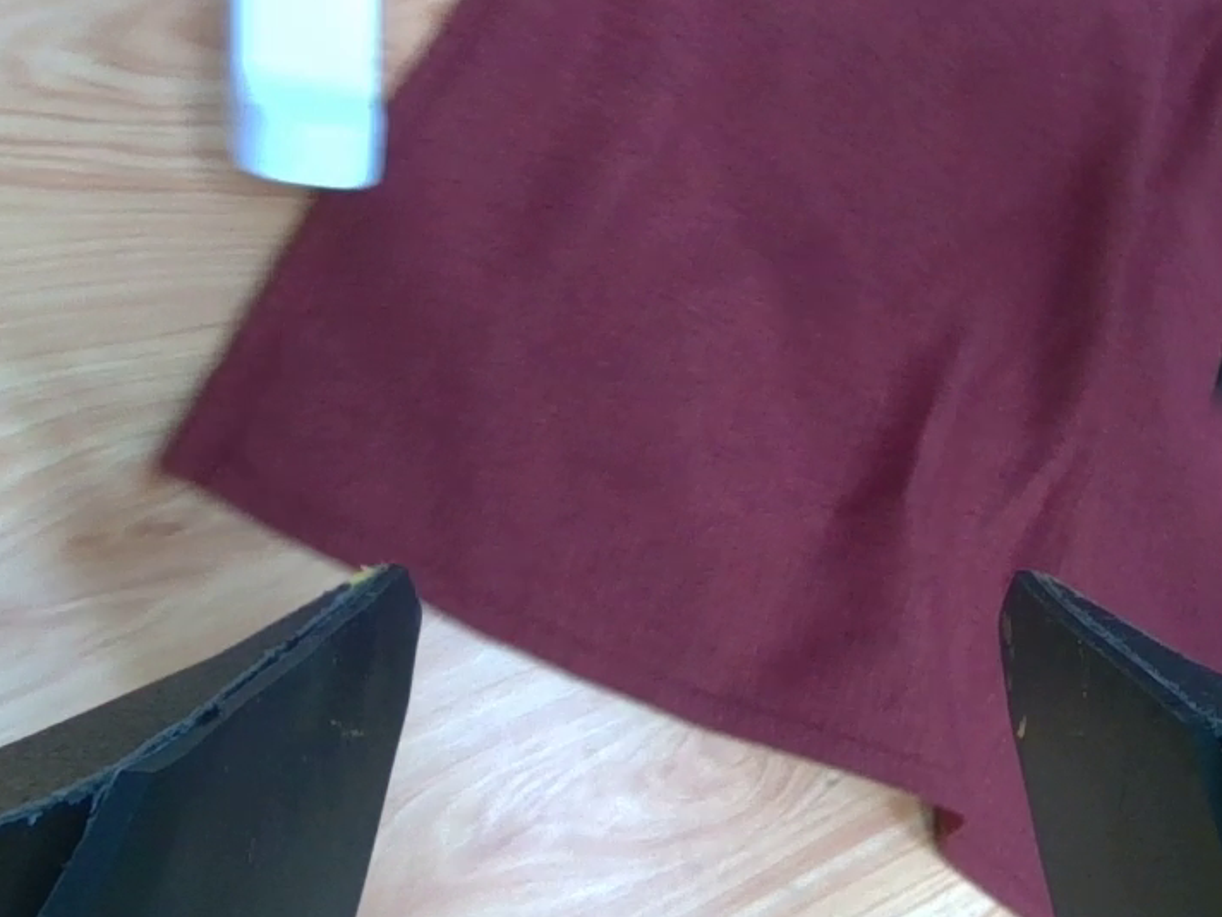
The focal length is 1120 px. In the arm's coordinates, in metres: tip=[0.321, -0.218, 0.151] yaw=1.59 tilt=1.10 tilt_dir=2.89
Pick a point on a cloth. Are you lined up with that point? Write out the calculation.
Cloth: pixel (891, 121)
Spot straight below the gripper: (440, 616)
Offset right in the picture ≈ 0.132 m
Offset up in the picture ≈ 0.155 m
Picture right, in the arm's axes = (cos(yaw), sin(yaw)) = (cos(1.59), sin(1.59)) = (-0.019, 1.000)
Picture up, in the arm's axes = (-sin(yaw), cos(yaw)) = (-1.000, -0.019)
Move = offset right × picture right + offset up × picture up = 0.132 × (-0.019, 1.000) + 0.155 × (-1.000, -0.019) = (-0.158, 0.129) m
Goal = tip + move = (0.321, -0.218) + (-0.158, 0.129) = (0.163, -0.089) m
Distance to move = √((-0.158)² + 0.129²) = 0.204 m
Lined up (within 0.02 m)? 0.204 ≥ 0.02, so no
